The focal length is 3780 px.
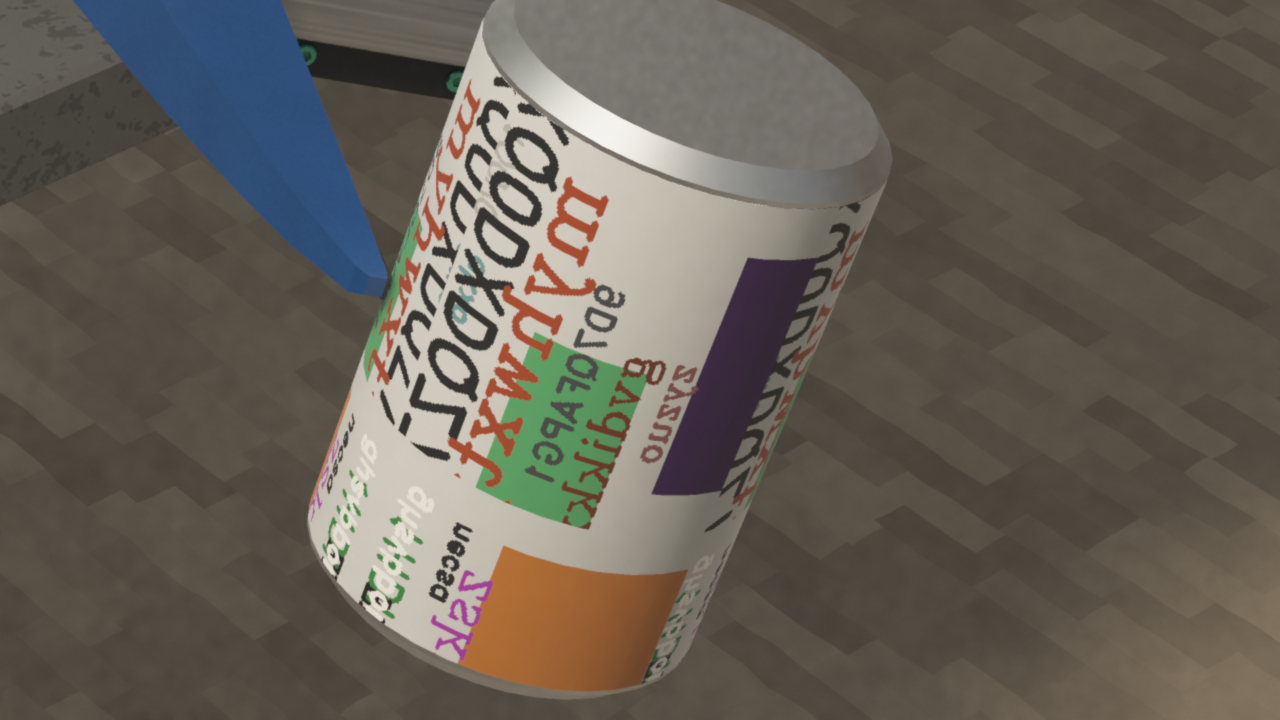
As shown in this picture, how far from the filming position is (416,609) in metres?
0.656

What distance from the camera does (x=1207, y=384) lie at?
2209 millimetres

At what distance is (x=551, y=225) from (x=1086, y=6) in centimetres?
195.9

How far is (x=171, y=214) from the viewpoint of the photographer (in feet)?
7.685

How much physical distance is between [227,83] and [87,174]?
1711mm

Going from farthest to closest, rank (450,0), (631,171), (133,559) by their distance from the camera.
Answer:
(133,559) > (450,0) > (631,171)

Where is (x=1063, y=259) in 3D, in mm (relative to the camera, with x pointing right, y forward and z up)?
(258, 2309, 61)

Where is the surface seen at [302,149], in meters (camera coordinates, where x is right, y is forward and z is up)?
(-0.061, 0.680, 0.038)

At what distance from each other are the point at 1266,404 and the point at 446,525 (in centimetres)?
159.6

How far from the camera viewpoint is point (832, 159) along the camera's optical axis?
0.630 metres

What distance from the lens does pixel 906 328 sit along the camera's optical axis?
7.386ft

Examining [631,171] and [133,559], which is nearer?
[631,171]

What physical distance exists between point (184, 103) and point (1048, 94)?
1797 millimetres

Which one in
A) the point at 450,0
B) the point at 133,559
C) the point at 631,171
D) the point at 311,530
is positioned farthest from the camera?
the point at 133,559

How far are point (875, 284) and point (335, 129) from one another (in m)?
0.376

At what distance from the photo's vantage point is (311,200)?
667 millimetres

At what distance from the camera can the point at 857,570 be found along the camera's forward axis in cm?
207.3

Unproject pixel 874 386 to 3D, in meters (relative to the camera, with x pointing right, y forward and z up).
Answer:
(0.137, 2.206, -0.015)

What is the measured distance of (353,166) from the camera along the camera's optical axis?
2.386 metres

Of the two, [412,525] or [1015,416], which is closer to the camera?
[412,525]

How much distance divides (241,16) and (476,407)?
11.4 centimetres

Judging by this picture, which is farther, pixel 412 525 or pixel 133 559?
pixel 133 559

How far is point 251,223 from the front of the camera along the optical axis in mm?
2335
